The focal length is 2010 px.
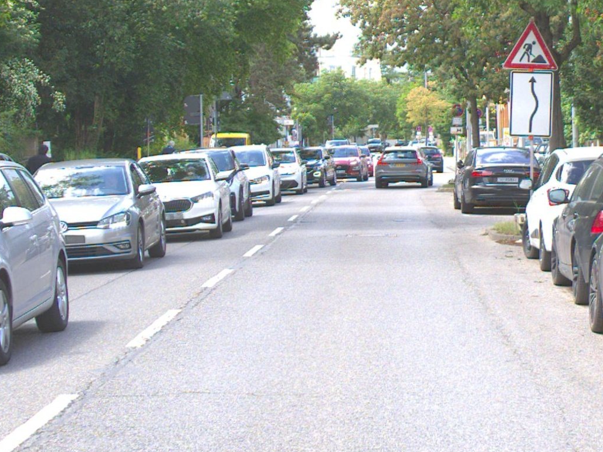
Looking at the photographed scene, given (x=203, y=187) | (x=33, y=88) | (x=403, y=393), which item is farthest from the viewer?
(x=33, y=88)

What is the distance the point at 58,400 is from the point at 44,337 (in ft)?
14.6

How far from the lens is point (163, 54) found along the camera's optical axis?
66.1 m

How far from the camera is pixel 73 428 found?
10861 millimetres

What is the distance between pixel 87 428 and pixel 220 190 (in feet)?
74.3

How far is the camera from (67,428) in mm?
10881

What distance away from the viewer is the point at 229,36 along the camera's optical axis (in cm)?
7036

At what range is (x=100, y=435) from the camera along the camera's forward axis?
35.0ft

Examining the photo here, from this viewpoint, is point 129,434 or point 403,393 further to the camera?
point 403,393

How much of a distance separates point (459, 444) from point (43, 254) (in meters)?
5.70

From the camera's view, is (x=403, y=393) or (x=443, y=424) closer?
(x=443, y=424)

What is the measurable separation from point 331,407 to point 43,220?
4.03 metres

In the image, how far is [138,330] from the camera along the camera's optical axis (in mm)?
16629

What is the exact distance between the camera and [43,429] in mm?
10817

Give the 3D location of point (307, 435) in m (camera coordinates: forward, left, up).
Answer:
(10.61, -0.03, -1.10)

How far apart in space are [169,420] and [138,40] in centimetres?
5162

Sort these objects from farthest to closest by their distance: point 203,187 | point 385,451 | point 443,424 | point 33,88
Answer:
1. point 33,88
2. point 203,187
3. point 443,424
4. point 385,451

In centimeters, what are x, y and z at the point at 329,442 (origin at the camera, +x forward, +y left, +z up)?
(1025, -14, -109)

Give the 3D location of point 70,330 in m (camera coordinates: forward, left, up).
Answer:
(16.74, 1.91, -0.86)

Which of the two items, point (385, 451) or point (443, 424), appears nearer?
point (385, 451)

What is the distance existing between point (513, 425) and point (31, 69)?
153ft

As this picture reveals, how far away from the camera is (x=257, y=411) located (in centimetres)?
1143

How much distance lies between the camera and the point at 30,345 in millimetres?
14498
